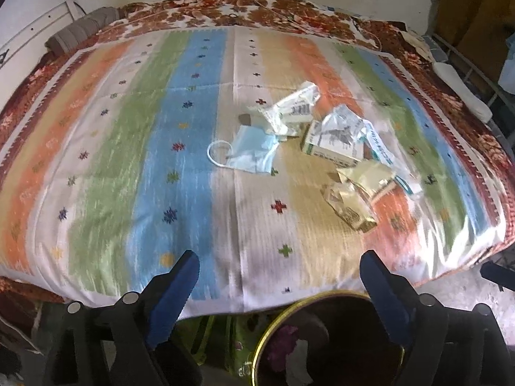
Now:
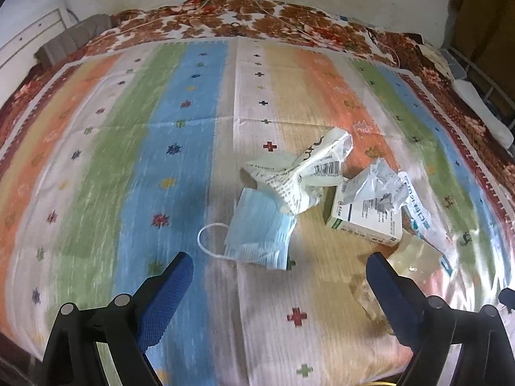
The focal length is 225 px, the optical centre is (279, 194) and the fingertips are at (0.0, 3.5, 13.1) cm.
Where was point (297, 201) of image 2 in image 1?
[278, 126]
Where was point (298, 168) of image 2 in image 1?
[277, 102]
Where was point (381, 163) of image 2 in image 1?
[342, 107]
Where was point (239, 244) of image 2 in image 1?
[236, 158]
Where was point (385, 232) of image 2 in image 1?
[348, 155]
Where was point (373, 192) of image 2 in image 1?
[335, 125]
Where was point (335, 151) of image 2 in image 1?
[306, 97]
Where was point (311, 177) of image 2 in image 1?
[289, 116]
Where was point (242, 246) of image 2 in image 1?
[239, 159]
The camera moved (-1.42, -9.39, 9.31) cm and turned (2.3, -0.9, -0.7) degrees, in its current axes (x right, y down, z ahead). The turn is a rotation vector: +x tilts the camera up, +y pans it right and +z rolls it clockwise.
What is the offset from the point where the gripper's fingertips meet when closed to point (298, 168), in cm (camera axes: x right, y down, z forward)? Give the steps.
In image 1: (277, 102)
Lens distortion: too large to triangulate
Depth by eye ≈ 21.6 cm
Right of the camera = (x − centre x) × depth ÷ focal length = (298 − 279) × 21.6 ÷ 225 = 1.8 cm
Down from the camera = (y − centre y) × depth ÷ focal length = (168 − 194) × 21.6 ÷ 225 = -2.5 cm
Offset = (right, down, depth) − fingertips = (1.8, -2.5, 21.6) − (0.0, 3.5, 13.1) = (1.8, -6.0, 8.5) cm
If I closed now, would that point be between the fingertips? no
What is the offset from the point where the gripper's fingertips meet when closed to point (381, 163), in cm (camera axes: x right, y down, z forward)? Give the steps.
In image 1: (342, 107)
Lens distortion: too large to triangulate
Depth by eye ≈ 25.9 cm
Right of the camera ≈ 12.8 cm
Down from the camera ≈ -3.9 cm
Offset = (right, down, depth) − fingertips = (12.8, -3.9, 25.9) − (0.0, 3.5, 13.1) = (12.8, -7.4, 12.8) cm
If I closed now, would that point be between the fingertips? no
